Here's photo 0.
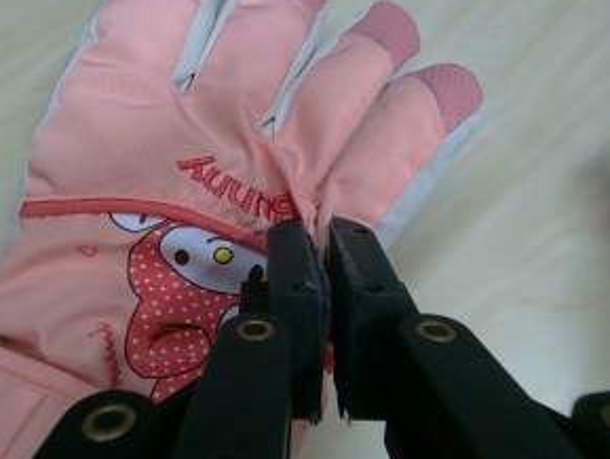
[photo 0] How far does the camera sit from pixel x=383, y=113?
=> Roughly 5.4 inches from the viewpoint.
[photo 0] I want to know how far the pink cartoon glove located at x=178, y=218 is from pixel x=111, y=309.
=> That's roughly 1.3 inches.
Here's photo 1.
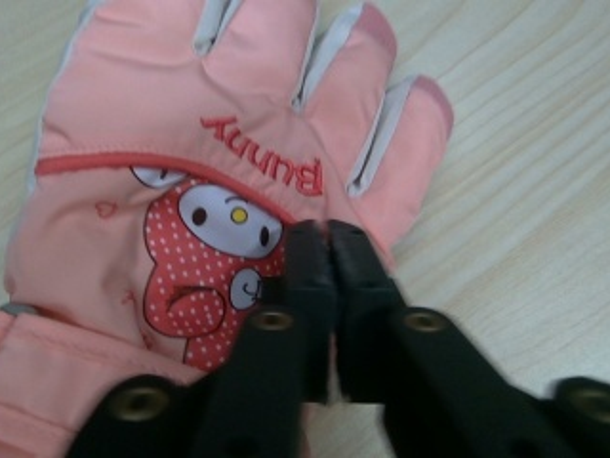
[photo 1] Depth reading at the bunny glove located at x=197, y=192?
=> That's 3.6 inches.
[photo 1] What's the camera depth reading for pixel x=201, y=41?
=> Close to 3.7 inches.
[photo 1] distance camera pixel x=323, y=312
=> It's about 2.9 inches away.
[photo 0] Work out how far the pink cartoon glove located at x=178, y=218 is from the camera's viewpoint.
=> The depth is 5.2 inches.
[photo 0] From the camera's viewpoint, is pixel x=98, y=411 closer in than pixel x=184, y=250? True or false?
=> true
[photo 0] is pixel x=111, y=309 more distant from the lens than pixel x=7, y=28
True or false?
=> false
